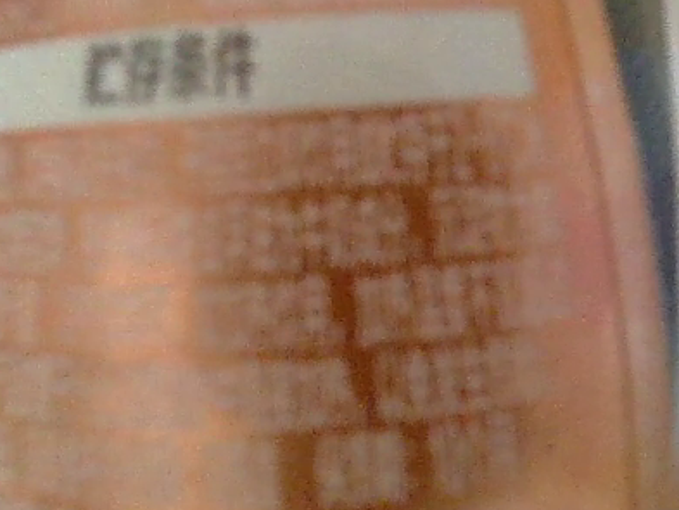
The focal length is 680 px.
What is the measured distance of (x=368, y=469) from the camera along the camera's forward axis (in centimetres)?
3.8

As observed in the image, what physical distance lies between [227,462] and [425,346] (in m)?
0.01

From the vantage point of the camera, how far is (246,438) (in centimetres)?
3.9

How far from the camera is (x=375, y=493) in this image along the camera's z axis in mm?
38

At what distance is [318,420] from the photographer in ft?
0.13

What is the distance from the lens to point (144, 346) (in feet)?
0.13

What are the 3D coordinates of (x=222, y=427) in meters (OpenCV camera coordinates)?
(-0.007, 0.010, 0.039)

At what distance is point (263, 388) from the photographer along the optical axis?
39 mm

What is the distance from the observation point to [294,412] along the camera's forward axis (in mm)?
39

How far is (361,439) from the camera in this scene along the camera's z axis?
3.8 centimetres

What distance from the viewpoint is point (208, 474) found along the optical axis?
39 mm

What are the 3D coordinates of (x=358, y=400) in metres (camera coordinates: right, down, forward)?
(0.001, 0.008, 0.039)

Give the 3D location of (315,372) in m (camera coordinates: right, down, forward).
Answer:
(-0.001, 0.007, 0.039)

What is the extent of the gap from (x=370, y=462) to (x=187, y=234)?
0.02 m
